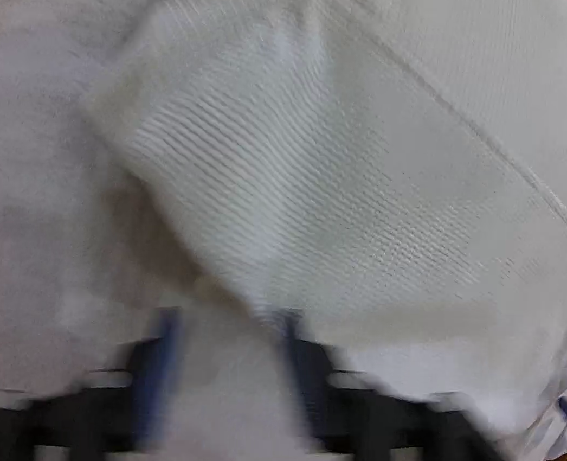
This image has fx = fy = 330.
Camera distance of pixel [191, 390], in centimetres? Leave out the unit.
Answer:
15.2
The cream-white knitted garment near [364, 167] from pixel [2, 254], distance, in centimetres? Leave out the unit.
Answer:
18.7
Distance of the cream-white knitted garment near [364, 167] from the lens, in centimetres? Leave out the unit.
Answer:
15.0
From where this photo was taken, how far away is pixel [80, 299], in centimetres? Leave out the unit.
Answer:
14.0
